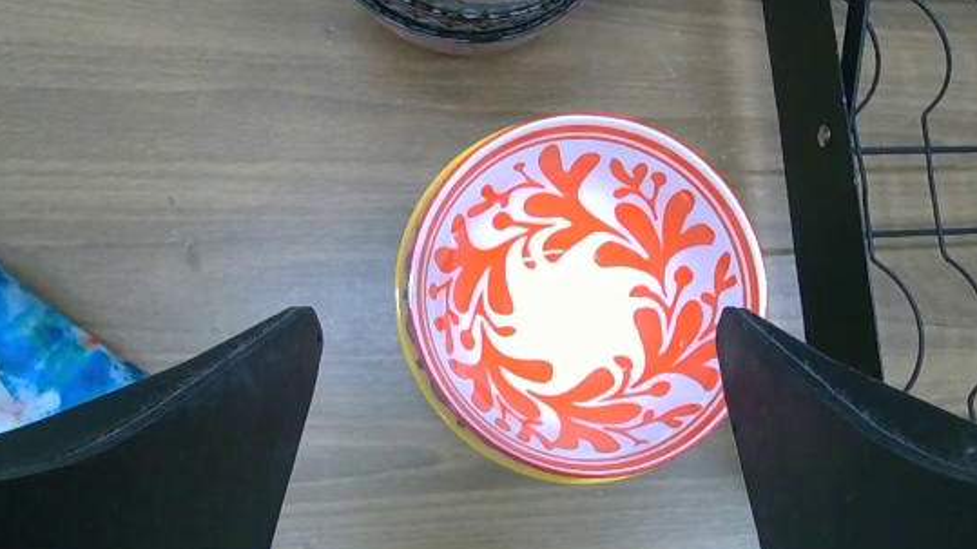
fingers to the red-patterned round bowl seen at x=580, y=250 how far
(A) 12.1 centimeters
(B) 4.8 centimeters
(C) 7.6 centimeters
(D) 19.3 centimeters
A
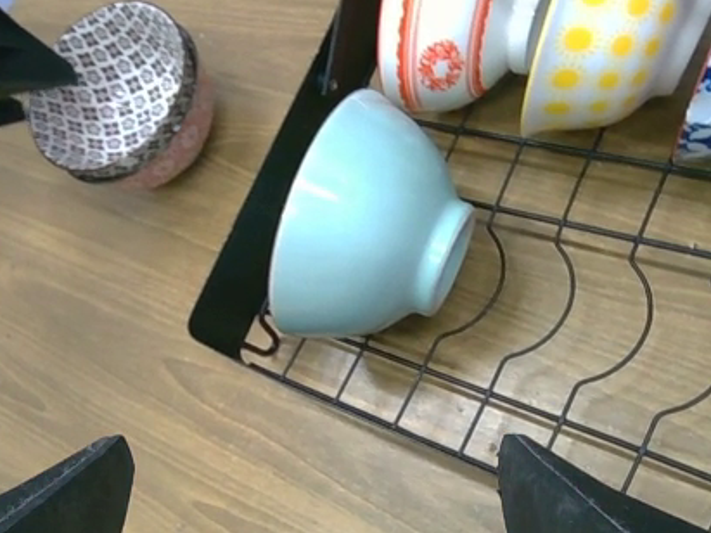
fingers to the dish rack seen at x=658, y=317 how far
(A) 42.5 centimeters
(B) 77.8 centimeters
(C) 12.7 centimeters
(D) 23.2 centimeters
D
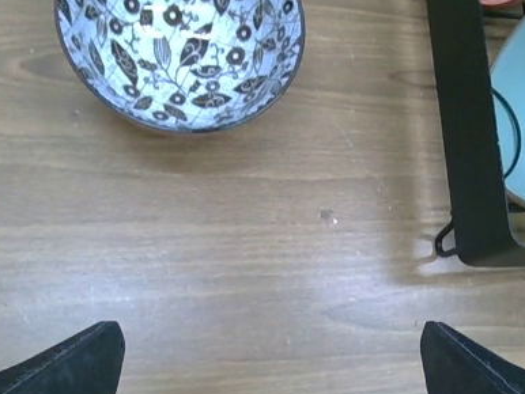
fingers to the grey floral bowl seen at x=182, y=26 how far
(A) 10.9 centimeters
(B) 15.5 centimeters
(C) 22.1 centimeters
C
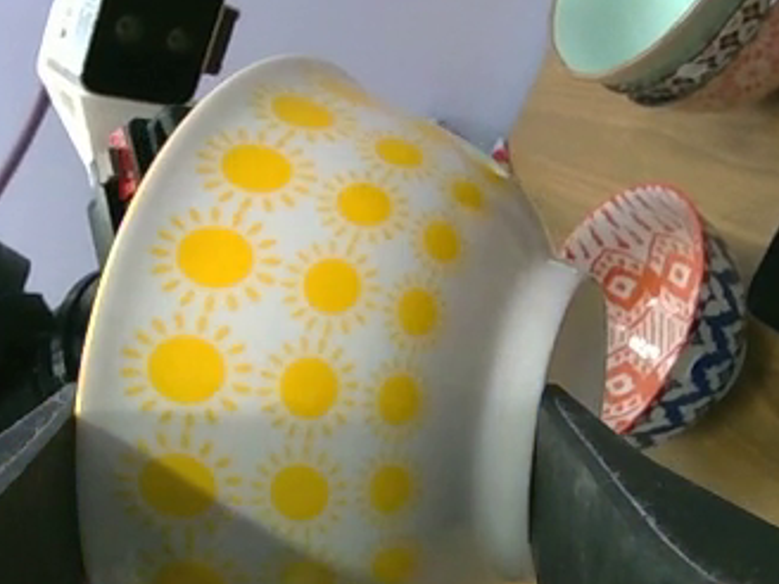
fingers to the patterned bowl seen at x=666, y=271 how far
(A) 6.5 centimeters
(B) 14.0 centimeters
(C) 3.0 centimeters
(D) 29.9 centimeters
D
